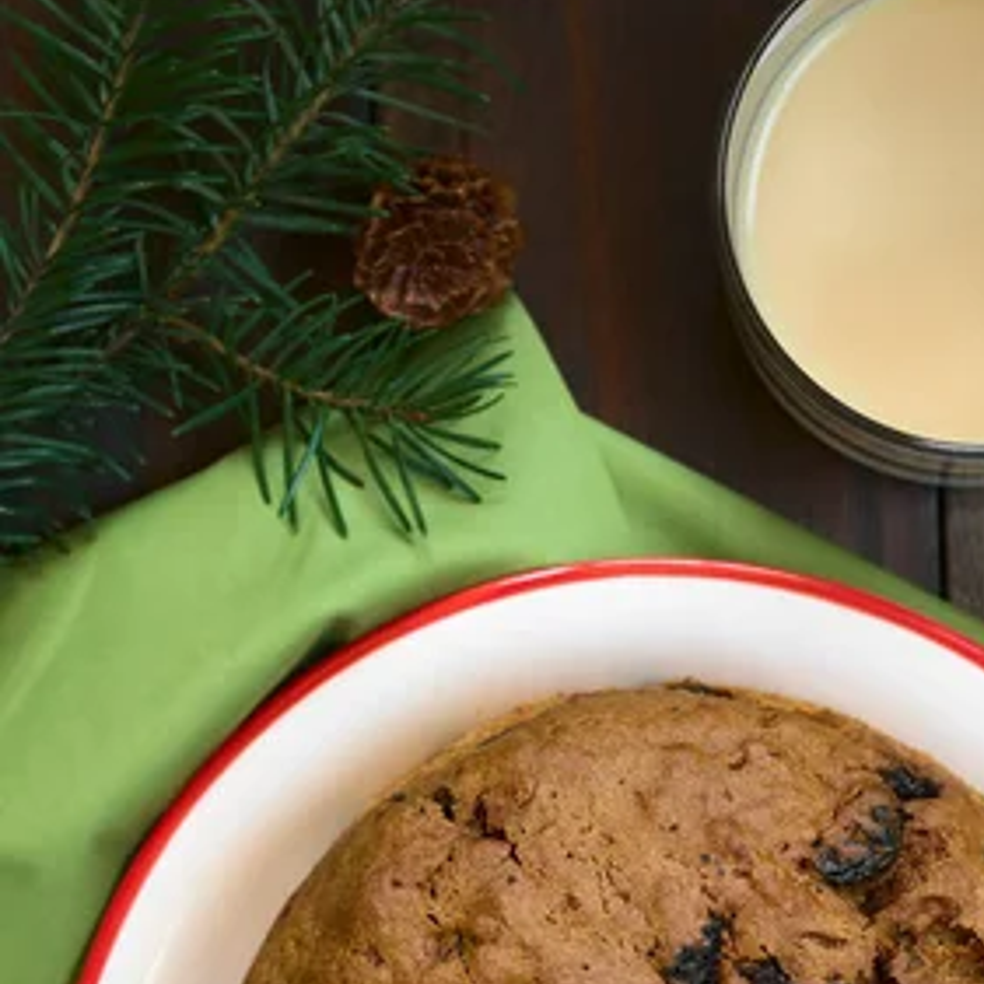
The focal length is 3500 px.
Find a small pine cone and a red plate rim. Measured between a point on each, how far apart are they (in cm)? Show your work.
Small pine cone: at (439, 246), depth ≈ 57.5 cm
Red plate rim: at (733, 579), depth ≈ 57.2 cm
Offset across the image ≈ 7.3 cm
Depth offset = 57.5 - 57.2 = 0.3 cm
Distance = √(offset across the image² + depth offset²) = √(7.3² + 0.3²) = 7.3 cm
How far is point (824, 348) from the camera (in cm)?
57.6
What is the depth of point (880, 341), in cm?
57.7
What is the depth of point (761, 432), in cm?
60.6
